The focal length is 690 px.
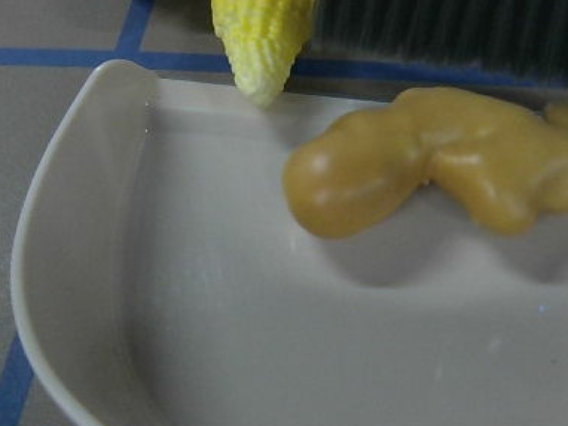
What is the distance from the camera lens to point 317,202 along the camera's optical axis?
211 mm

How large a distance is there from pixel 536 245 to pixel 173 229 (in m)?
0.124

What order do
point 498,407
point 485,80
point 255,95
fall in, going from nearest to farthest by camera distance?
1. point 498,407
2. point 255,95
3. point 485,80

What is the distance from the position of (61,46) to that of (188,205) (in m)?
0.103

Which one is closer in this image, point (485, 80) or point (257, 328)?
point (257, 328)

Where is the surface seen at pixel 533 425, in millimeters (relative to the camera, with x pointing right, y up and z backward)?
(72, -62, -196)

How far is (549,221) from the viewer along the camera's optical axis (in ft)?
0.757

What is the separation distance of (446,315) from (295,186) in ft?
0.207

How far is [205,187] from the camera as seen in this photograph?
0.251 meters

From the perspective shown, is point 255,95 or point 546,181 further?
point 255,95

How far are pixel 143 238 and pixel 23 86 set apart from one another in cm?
9.3

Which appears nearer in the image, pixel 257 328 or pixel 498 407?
pixel 498 407

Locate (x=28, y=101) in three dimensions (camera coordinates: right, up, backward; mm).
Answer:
(-100, 44, -282)

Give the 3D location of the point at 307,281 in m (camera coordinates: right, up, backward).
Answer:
(0.008, -0.022, -0.227)

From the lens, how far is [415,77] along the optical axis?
27.3 centimetres

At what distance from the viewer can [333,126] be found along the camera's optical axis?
8.67 inches

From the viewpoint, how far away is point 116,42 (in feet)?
0.975

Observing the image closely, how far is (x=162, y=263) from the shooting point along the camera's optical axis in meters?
0.236

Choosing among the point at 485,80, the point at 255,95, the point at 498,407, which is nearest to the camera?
the point at 498,407

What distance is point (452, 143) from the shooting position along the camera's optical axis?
210 millimetres

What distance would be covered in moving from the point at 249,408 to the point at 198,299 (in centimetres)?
4.0

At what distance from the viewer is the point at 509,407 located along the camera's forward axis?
19.9cm

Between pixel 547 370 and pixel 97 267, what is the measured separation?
0.146m
